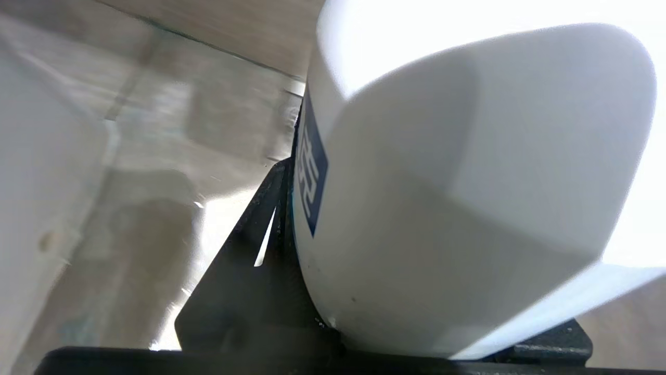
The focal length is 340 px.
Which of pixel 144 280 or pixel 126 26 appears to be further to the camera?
pixel 126 26

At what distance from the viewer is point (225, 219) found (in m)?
0.34

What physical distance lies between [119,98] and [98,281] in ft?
0.62

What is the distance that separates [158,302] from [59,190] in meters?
0.12

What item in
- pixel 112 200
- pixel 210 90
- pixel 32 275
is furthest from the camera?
pixel 210 90

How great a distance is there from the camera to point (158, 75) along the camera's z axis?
1.242 ft

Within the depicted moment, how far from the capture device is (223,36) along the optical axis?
0.40 meters

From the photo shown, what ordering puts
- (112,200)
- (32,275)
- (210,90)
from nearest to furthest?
(32,275), (112,200), (210,90)

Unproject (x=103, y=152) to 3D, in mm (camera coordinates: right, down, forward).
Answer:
(-219, -33, 315)

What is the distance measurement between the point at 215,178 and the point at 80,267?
0.14 m

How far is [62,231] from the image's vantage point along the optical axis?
0.27 metres

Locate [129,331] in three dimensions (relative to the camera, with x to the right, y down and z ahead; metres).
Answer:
(-0.170, 0.120, 0.278)

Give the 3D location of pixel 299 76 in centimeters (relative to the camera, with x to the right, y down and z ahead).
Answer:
(-4.5, -14.7, 44.3)

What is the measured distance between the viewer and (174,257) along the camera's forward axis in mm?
312

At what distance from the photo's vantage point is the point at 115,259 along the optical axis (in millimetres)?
294

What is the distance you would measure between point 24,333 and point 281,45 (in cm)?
36.4

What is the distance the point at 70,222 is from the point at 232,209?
0.14 meters

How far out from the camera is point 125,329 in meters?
0.28

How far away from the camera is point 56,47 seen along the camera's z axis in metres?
0.35

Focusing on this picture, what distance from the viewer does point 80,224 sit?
0.957 feet

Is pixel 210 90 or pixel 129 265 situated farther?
pixel 210 90

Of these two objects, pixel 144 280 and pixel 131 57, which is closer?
pixel 144 280

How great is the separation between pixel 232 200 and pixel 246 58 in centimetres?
19.4
